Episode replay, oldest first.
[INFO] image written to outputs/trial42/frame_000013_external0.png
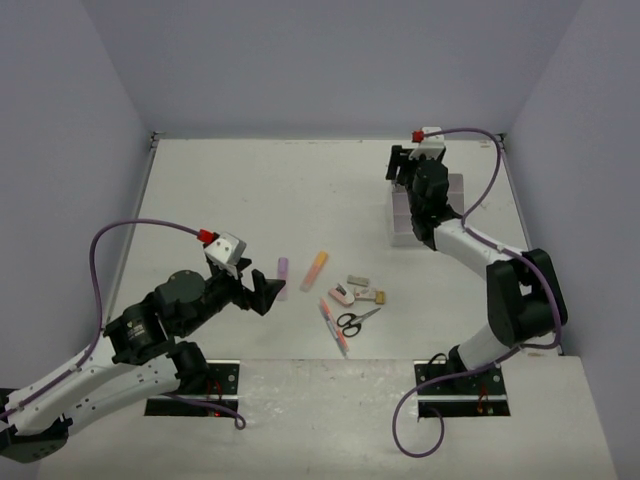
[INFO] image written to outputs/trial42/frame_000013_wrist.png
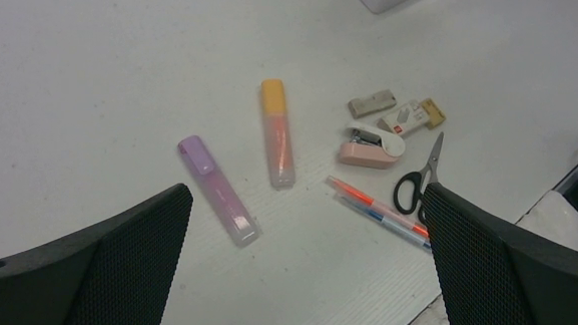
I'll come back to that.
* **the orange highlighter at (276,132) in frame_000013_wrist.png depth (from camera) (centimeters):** 40.0
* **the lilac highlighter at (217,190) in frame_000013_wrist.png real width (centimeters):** 2.5
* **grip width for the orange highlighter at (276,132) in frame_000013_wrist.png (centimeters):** 2.6
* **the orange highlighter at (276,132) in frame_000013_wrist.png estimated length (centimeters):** 11.8
